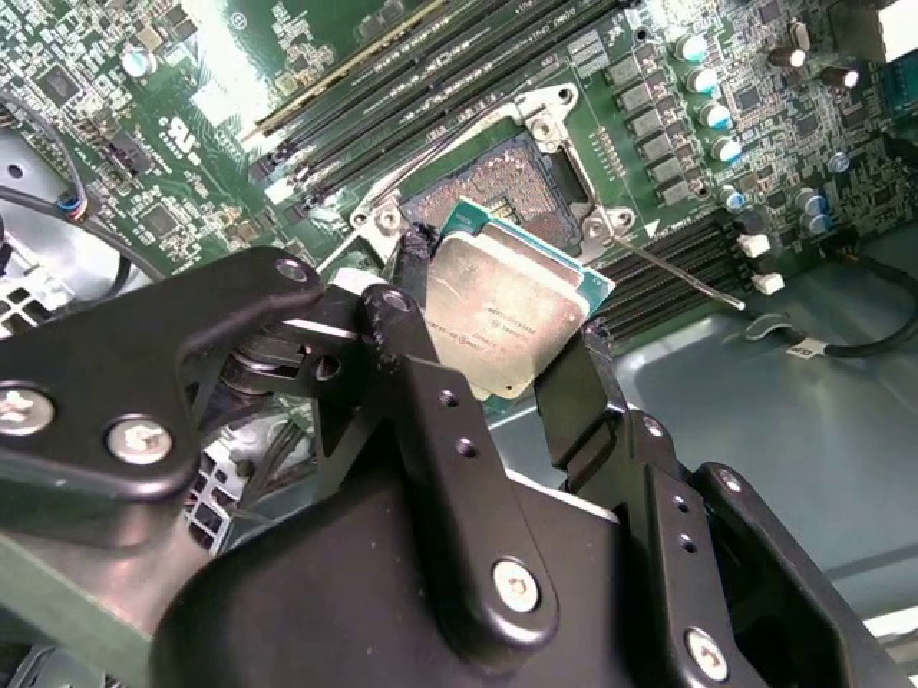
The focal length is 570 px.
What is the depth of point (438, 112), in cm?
21.2
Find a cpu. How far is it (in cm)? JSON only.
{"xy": [502, 320], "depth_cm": 14.7}
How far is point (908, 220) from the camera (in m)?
0.234
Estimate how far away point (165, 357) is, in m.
0.073
